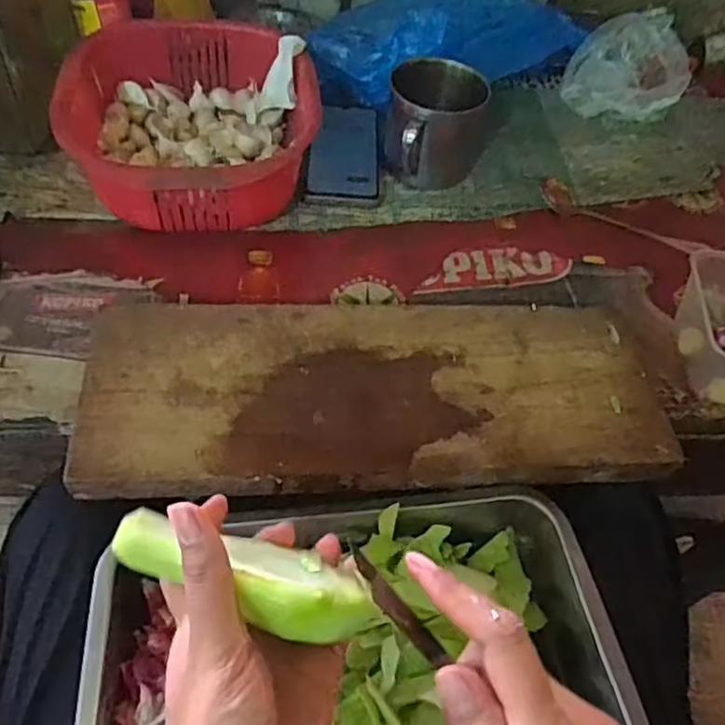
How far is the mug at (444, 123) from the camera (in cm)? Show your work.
Edge pixels: (437, 57), (437, 190)
True size ≈ 13.2 cm
Size in the image = 190 - 57 = 133 px
Focal length ≈ 660 px
Depth = focal length * true size / size in the image = 660 * 13.2 / 133 = 65.5 cm
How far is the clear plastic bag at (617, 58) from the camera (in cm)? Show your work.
Edge pixels: (562, 77), (691, 77)
True size ≈ 15.5 cm
Size in the image = 691 - 562 = 129 px
Depth = focal length * true size / size in the image = 660 * 15.5 / 129 = 79.3 cm
